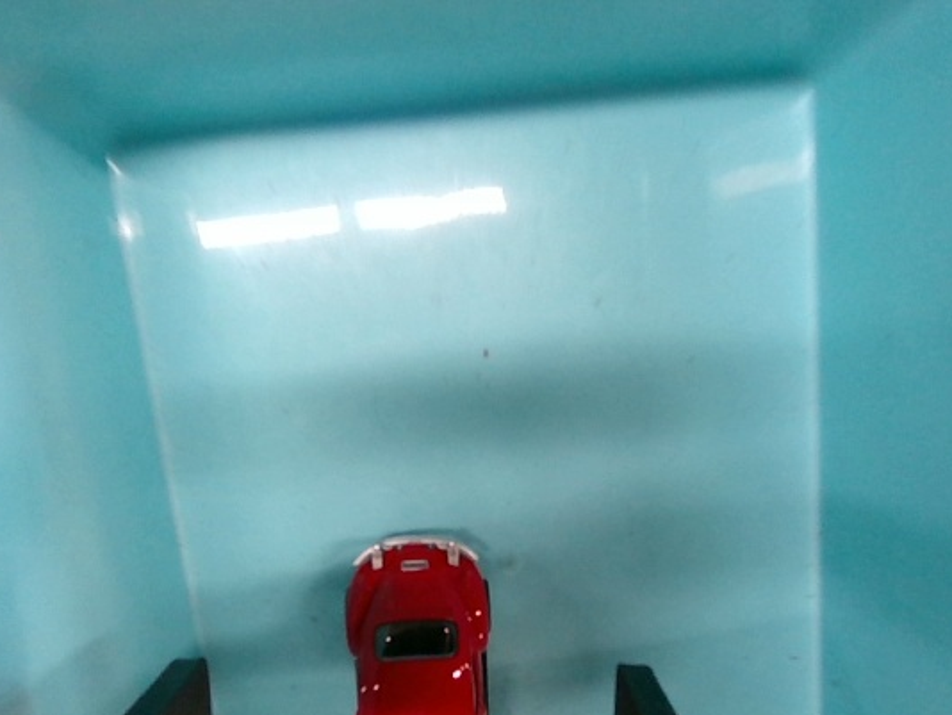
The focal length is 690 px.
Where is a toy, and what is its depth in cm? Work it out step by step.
Location: (418, 607)
Opposite edges: (358, 696), (485, 694)
Size in pixels = √((485 - 358)² + (696 - 694)²) = 127 px
Real size ≈ 3.5 cm
Distance from the camera = focal length × real size / size in pixels = 690 × 3.5 / 127 = 19.0 cm
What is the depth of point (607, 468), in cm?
22.5
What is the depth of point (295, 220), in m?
0.205
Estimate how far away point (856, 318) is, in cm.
20.2
